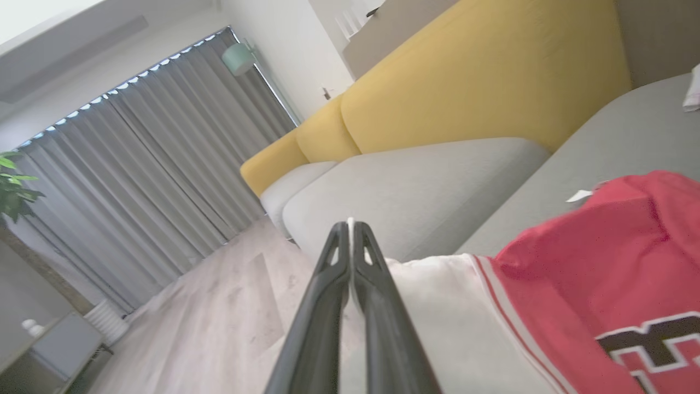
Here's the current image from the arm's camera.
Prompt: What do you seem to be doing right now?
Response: I seem to be picking up or handling a piece of clothing by the sofa.

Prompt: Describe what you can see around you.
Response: I'm in a tilted view of a living room with a yellow and grey sofa, long grey curtains and a pale wood-look floor. A red and white garment with dark lettering lies in front of me, beyond my gripper's fingers. There is also a pale green lamp near the curtains and a leafy plant at the left edge.

Prompt: What's the camera's distance to the point at (91, 239) in millimeters?
Response: 2785 mm

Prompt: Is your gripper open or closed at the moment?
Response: My gripper looks closed or very nearly closed, with its fingertips close together.

Prompt: The garment near (601, 257) or the point at (444, 53), which one's closer?
Response: The garment near (601, 257)

Prompt: The point at (352, 30) vs the point at (263, 76), which is nearer the lens?
Response: The point at (352, 30)

